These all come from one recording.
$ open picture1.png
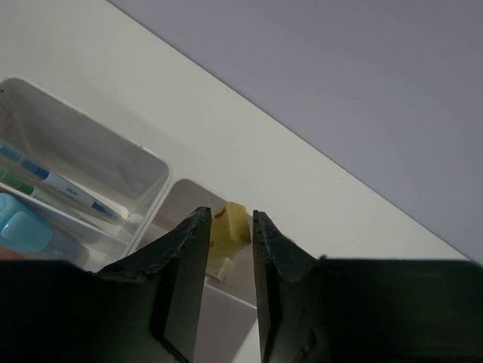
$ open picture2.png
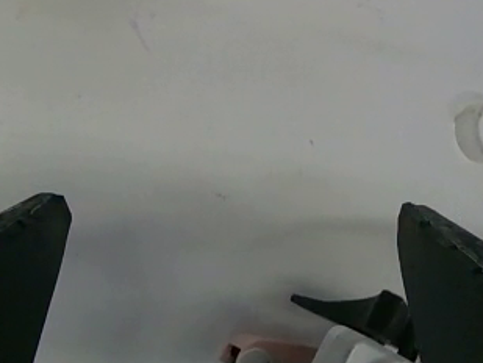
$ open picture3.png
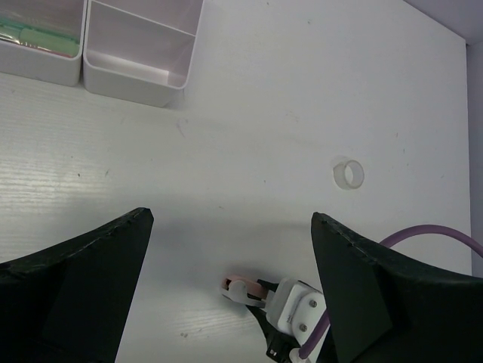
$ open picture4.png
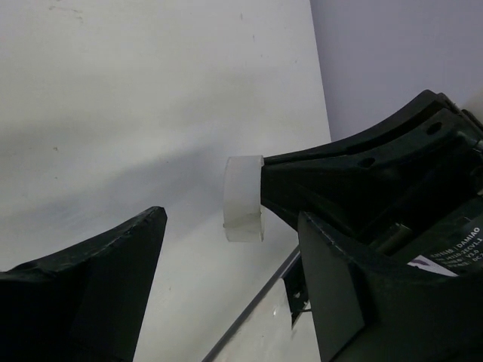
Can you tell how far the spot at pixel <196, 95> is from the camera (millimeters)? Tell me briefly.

Around 354 millimeters.

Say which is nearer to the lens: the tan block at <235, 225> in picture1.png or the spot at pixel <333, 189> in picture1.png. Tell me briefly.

The tan block at <235, 225> in picture1.png is in front.

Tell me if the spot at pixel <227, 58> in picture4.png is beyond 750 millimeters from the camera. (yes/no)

no

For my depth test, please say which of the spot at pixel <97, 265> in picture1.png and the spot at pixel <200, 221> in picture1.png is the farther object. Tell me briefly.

The more distant is the spot at pixel <97, 265> in picture1.png.

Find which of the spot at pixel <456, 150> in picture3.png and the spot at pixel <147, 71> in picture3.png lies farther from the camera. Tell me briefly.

Probably the spot at pixel <456, 150> in picture3.png.

